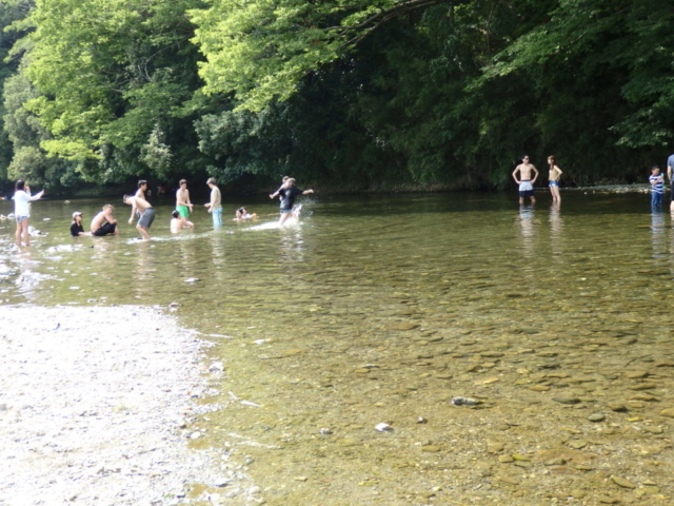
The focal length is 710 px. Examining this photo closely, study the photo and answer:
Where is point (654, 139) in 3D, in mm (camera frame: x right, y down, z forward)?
(10506, -3746, 23453)

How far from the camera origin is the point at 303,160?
42.4 meters

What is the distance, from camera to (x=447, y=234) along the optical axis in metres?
15.4

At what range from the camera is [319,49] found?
2847 cm

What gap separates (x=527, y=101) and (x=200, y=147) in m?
18.1

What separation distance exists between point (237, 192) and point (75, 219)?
31.3 meters

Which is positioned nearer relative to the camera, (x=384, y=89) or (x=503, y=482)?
(x=503, y=482)

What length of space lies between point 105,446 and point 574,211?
17405mm

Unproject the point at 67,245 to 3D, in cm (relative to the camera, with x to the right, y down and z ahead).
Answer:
(-676, -20, 1781)

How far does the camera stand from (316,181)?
44719 mm

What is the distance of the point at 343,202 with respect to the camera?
32594 millimetres

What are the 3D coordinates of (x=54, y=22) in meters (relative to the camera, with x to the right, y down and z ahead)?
(-16.99, -13.83, 42.59)

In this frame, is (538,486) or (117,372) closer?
(538,486)

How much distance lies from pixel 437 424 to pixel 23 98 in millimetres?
62498

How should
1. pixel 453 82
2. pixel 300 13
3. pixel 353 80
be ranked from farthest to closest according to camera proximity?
pixel 353 80 → pixel 453 82 → pixel 300 13

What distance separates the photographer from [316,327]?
6.99 m

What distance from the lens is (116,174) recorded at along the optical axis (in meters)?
46.3

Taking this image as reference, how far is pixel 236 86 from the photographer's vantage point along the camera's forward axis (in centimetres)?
3066

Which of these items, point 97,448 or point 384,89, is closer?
point 97,448

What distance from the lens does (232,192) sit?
51812 mm

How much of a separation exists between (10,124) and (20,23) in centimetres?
1042

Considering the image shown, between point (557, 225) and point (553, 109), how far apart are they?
16.0m

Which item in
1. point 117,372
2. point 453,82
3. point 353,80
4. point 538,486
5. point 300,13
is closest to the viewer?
point 538,486
